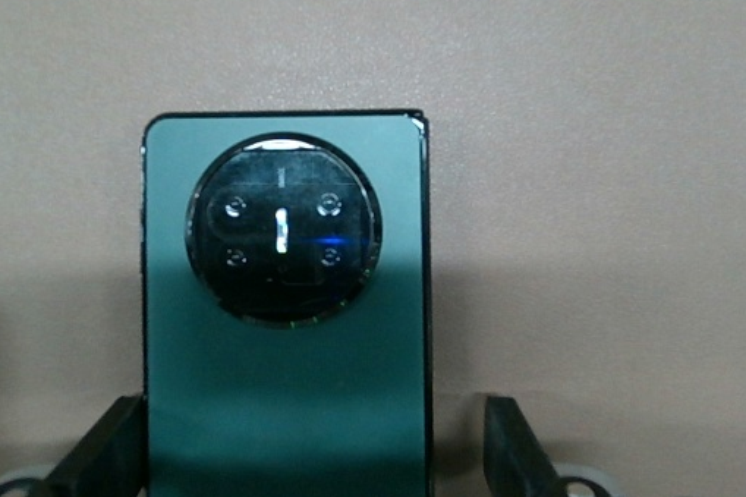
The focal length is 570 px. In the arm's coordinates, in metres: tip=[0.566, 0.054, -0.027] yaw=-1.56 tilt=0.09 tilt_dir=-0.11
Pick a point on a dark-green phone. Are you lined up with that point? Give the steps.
Dark-green phone: at (285, 336)
Spot straight below the gripper: (317, 410)
Offset right in the image ≈ -0.005 m
Offset up in the image ≈ 0.030 m
Image right, in the arm's axes = (cos(yaw), sin(yaw)) = (cos(-1.56), sin(-1.56)) = (0.011, -1.000)
Image up, in the arm's axes = (-sin(yaw), cos(yaw)) = (1.000, 0.011)
Move = offset right · image right + offset up · image up = -0.005 · (0.011, -1.000) + 0.030 · (1.000, 0.011) = (0.030, 0.005) m
Target = tip + move = (0.566, 0.054) + (0.030, 0.005) = (0.596, 0.059) m
Distance to move = √(0.030² + 0.005²) = 0.030 m
Lined up (within 0.02 m)? 0.030 ≥ 0.02, so no
